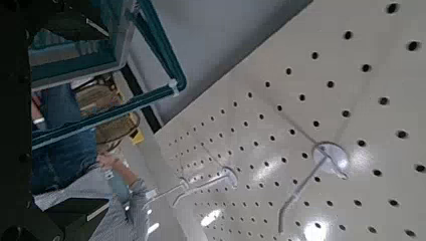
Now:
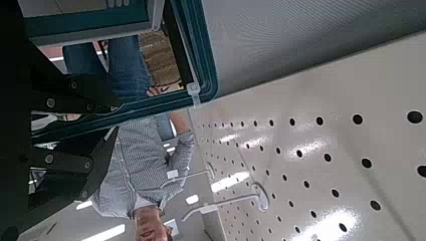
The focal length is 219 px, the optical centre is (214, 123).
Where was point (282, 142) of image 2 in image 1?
[233, 121]
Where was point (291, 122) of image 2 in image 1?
[235, 104]
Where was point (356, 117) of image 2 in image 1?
[266, 84]
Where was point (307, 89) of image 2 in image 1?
[238, 78]
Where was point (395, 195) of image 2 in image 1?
[297, 118]
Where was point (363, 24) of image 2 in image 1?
[256, 37]
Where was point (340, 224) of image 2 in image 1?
[281, 158]
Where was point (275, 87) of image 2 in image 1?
[219, 85]
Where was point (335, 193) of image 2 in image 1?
[272, 138]
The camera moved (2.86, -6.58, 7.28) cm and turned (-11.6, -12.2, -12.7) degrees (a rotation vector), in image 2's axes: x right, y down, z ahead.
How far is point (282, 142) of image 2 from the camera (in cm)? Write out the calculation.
Match in image 1: (233, 121)
Lens distortion: small
Corrected for the turn = (233, 121) rotated by (11.6, 12.2, 12.7) degrees = (287, 85)
Shift in y = 85 - 142 = -57 px
Pixels from centre = 85 - 123 = -38 px
Depth = (focal length * move down - pixels from centre * move ahead) / shift = (219 * (-6.58) - (-38) * 7.28) / (-57) = (-1441.02 - (-276.64)) / (-57) = -1164.38 / (-57) = 20.4 cm
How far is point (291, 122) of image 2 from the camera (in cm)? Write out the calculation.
Match in image 1: (235, 104)
Lens distortion: small
Corrected for the turn = (235, 104) rotated by (11.6, 12.2, 12.7) degrees = (295, 67)
Shift in y = 67 - 122 = -55 px
Pixels from centre = 67 - 123 = -56 px
Depth = (focal length * move down - pixels from centre * move ahead) / shift = (219 * (-6.58) - (-56) * 7.28) / (-55) = (-1441.02 - (-407.68)) / (-55) = -1033.34 / (-55) = 18.8 cm
